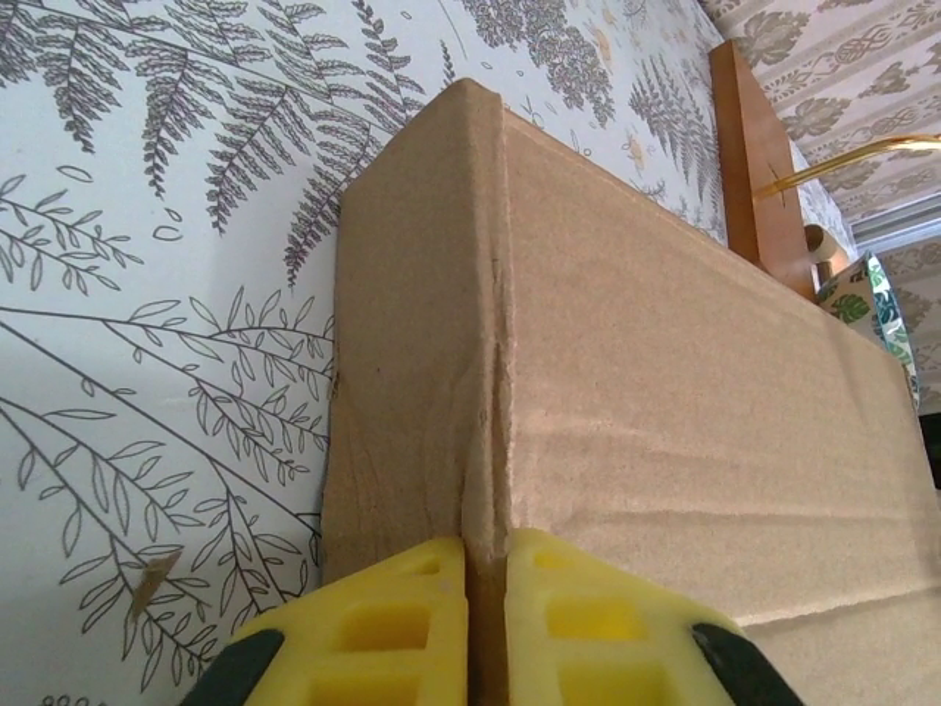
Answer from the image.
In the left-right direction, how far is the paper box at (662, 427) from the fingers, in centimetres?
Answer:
right by 4.1 centimetres
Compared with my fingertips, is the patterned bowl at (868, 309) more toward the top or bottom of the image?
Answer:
top
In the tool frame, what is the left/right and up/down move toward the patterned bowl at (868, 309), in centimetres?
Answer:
right by 26.5 centimetres, then down by 7.0 centimetres
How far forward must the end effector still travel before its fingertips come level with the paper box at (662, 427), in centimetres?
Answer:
4.1 centimetres
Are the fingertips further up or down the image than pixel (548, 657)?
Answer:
up
